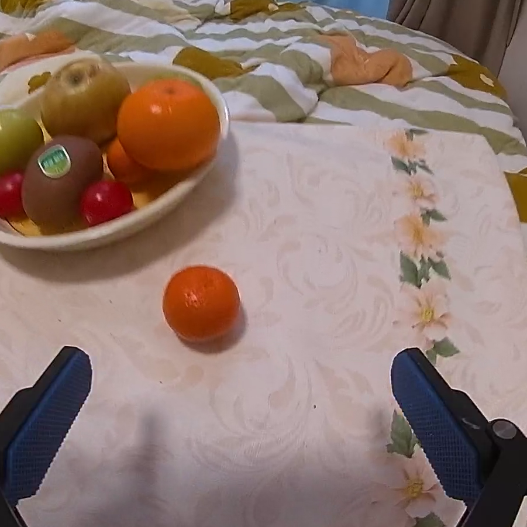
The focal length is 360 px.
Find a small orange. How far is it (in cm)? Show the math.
Pixel: (202, 303)
Edges: (195, 265), (208, 343)
Apparent size = sqrt((208 - 195)^2 + (343 - 265)^2) = 79 px
Physical size: about 3.7 cm
Depth = focal length * physical size / apparent size = 360 * 3.7 / 79 = 16.9 cm
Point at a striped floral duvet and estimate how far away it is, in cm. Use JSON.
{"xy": [297, 44], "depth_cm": 65.4}
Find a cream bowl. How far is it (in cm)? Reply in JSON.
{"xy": [180, 196], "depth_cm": 19.0}
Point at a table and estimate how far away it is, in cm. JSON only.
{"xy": [297, 436], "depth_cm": 15.2}
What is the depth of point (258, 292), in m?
0.195
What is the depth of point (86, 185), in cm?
19.5
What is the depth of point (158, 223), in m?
0.221
